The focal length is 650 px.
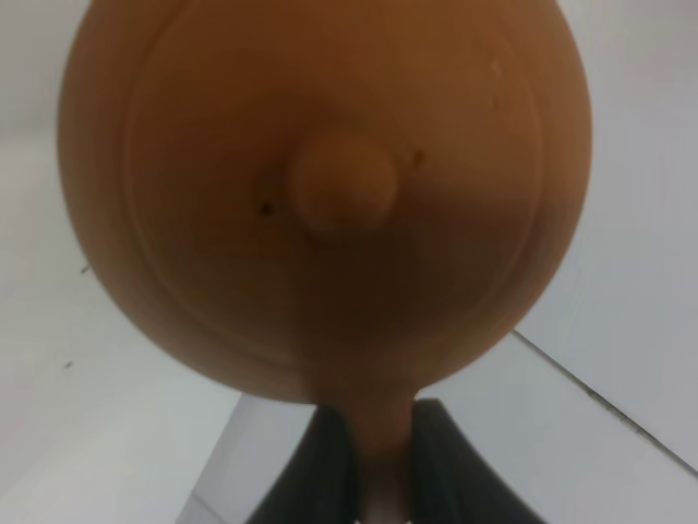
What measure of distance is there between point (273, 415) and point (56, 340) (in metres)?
0.36

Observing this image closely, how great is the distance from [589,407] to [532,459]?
6.6 cm

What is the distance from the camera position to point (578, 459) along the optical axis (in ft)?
1.64

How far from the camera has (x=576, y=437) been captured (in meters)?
0.49

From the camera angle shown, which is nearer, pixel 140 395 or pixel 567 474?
pixel 140 395

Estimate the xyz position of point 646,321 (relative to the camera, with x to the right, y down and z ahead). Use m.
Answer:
(0.199, 0.037, 0.441)

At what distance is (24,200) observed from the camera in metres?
0.18

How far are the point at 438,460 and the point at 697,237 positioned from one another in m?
0.38

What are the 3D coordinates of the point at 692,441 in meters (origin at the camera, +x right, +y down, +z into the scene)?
(0.239, 0.121, 0.460)

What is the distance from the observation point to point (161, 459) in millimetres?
431

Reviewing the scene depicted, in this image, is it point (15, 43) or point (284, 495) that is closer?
point (284, 495)

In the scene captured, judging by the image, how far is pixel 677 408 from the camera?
0.45m

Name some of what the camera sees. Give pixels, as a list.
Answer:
- brown teapot [326,197]

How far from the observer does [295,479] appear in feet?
0.29

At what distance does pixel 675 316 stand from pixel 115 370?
34.6 cm

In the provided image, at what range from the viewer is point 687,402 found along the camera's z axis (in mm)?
450

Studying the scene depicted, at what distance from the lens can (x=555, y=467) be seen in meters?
0.51

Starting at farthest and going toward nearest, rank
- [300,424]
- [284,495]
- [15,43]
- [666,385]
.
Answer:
[300,424], [666,385], [15,43], [284,495]
